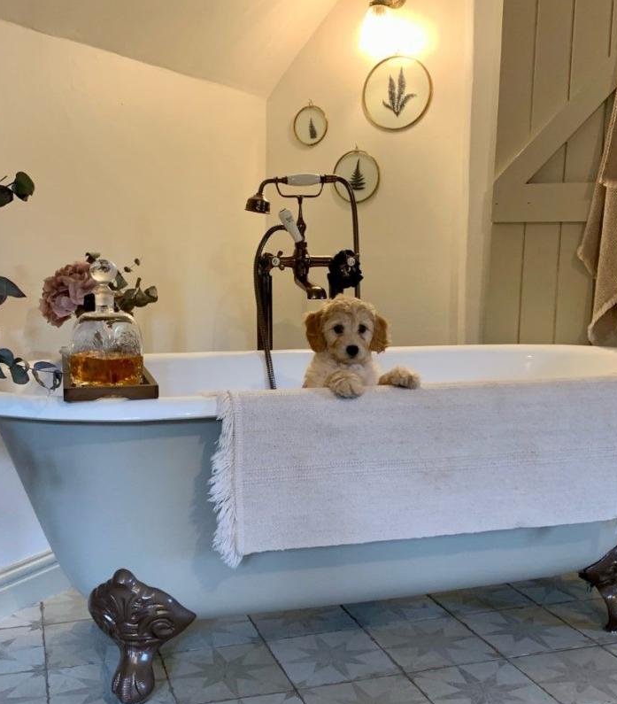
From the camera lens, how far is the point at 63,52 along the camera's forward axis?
201 cm

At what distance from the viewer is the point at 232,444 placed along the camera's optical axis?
1.42 meters

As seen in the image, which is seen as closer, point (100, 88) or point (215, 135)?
point (100, 88)

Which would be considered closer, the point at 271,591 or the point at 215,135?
the point at 271,591

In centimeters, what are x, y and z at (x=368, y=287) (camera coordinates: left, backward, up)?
(-22, -281, 24)

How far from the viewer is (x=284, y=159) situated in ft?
9.62

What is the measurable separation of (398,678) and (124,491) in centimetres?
75

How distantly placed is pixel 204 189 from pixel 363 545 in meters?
1.45

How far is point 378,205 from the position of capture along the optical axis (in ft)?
9.10

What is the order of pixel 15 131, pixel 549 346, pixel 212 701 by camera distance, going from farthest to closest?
pixel 549 346
pixel 15 131
pixel 212 701

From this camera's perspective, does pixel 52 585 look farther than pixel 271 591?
Yes

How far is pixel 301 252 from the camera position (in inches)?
83.0

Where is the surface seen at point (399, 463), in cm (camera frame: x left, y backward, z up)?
(-18, -152, -22)

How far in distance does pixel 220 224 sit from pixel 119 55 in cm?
69

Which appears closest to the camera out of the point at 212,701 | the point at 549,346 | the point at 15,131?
the point at 212,701

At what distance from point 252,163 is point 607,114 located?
1246 millimetres

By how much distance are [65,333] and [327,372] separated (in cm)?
81

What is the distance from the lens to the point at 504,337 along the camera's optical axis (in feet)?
8.19

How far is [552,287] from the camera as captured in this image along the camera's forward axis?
242 centimetres

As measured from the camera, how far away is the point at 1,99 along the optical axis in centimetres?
186

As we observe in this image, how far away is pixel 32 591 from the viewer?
6.65 ft

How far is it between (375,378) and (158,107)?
122cm

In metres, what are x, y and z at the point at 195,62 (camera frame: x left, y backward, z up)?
(0.37, -2.47, 0.95)
